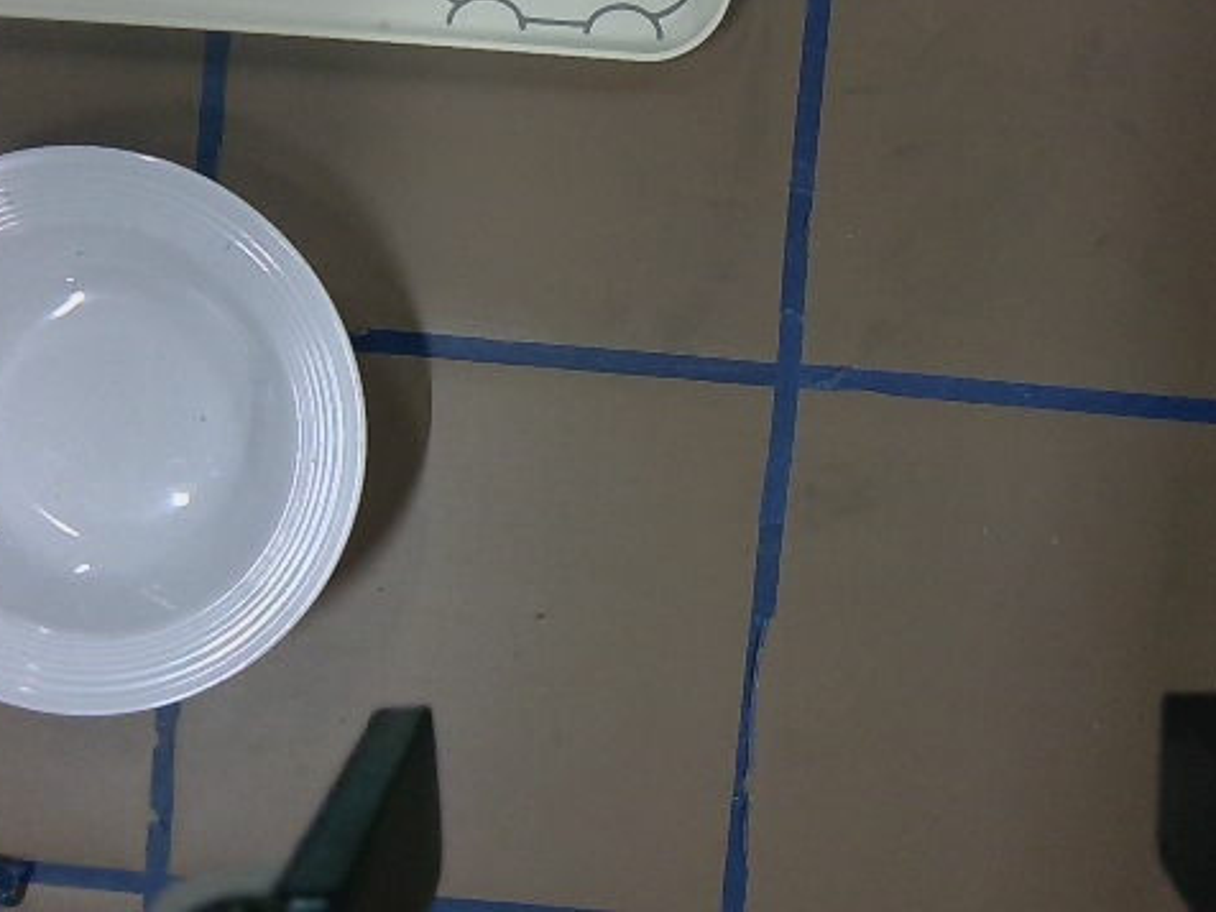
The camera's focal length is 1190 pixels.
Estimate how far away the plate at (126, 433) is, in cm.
47.0
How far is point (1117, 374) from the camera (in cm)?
49.5
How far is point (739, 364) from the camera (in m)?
0.494
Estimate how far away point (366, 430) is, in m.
0.494
